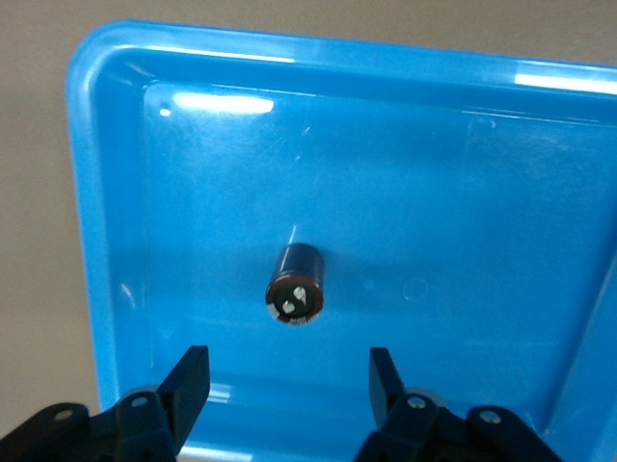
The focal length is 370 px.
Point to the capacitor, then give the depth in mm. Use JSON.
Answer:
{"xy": [296, 286], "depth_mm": 189}

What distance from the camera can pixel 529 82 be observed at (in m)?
0.167

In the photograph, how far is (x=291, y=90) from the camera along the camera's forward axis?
0.201 metres

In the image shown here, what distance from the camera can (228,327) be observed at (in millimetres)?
252

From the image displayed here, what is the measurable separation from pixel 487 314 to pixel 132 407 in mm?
211

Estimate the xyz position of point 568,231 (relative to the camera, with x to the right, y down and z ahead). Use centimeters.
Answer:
(15.2, -0.2, 21.9)

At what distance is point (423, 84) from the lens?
6.90 inches

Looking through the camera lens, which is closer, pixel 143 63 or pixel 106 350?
pixel 143 63

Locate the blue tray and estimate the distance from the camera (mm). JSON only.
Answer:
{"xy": [463, 144], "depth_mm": 207}

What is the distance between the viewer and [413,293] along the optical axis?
237mm

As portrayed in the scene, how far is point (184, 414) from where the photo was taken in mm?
128

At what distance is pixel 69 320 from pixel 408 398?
9.58 inches

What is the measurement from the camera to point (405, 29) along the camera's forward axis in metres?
0.191

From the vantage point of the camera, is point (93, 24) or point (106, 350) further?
point (106, 350)

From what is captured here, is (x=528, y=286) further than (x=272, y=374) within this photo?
No

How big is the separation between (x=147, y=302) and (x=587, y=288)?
0.921 ft

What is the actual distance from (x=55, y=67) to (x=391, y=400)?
9.39 inches

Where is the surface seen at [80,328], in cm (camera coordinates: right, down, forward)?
(-16.1, 6.5, 25.8)

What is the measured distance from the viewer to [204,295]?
0.245 m
